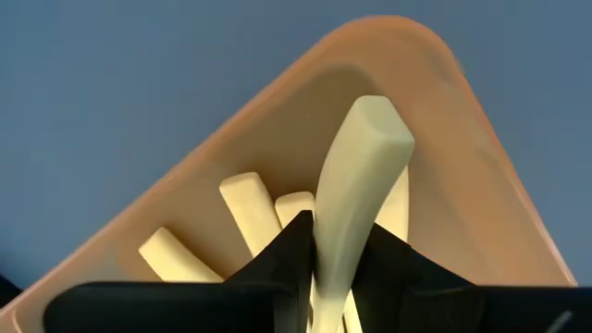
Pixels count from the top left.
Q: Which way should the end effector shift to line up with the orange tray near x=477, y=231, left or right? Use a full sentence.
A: To reach the orange tray, the hand has to go right.
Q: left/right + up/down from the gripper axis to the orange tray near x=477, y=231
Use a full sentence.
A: In the gripper's frame, pointing the fingers straight at the orange tray near x=477, y=231 calls for a shift of 7.9 cm right and 2.4 cm down.
